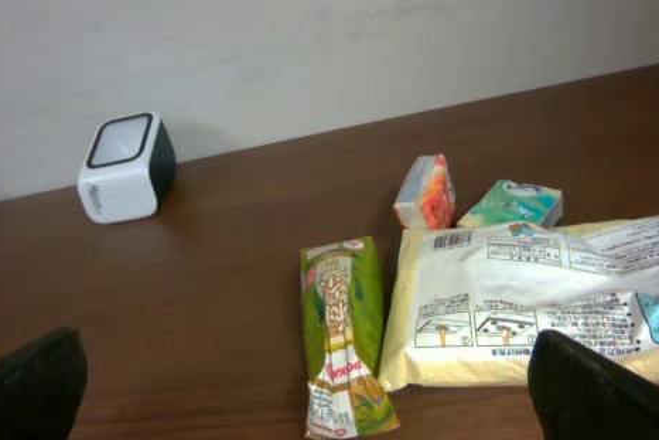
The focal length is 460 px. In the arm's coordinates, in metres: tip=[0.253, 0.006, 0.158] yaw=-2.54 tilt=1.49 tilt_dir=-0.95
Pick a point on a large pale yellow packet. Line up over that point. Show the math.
Large pale yellow packet: pixel (644, 285)
Going straight down, the gripper lands: below the picture
Error right in the picture ≈ 0.154 m
Error up in the picture ≈ 0.118 m
Picture right, in the arm's axes = (cos(yaw), sin(yaw)) = (cos(-2.54), sin(-2.54)) = (-0.824, -0.566)
Picture up, in the arm's axes = (-sin(yaw), cos(yaw)) = (0.566, -0.824)
Move = error right × picture right + error up × picture up = 0.154 × (-0.824, -0.566) + 0.118 × (0.566, -0.824) = (-0.060, -0.184) m
Goal = tip + move = (0.253, 0.006) + (-0.060, -0.184) = (0.193, -0.178) m
Length of the move = √((-0.060)² + (-0.184)²) = 0.194 m
Already lined up (within 0.02 m)? 0.194 ≥ 0.02, so no
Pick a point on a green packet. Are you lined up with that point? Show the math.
Green packet: pixel (352, 410)
Going straight down, the gripper lands: below the picture
Error right in the picture ≈ -0.008 m
Error up in the picture ≈ 0.078 m
Picture right, in the arm's axes = (cos(yaw), sin(yaw)) = (cos(-2.54), sin(-2.54)) = (-0.824, -0.566)
Picture up, in the arm's axes = (-sin(yaw), cos(yaw)) = (0.566, -0.824)
Move = error right × picture right + error up × picture up = -0.008 × (-0.824, -0.566) + 0.078 × (0.566, -0.824) = (0.051, -0.060) m
Goal = tip + move = (0.253, 0.006) + (0.051, -0.060) = (0.304, -0.054) m
Length of the move = √(0.051² + (-0.060)²) = 0.079 m
Lined up (within 0.02 m)? 0.079 ≥ 0.02, so no
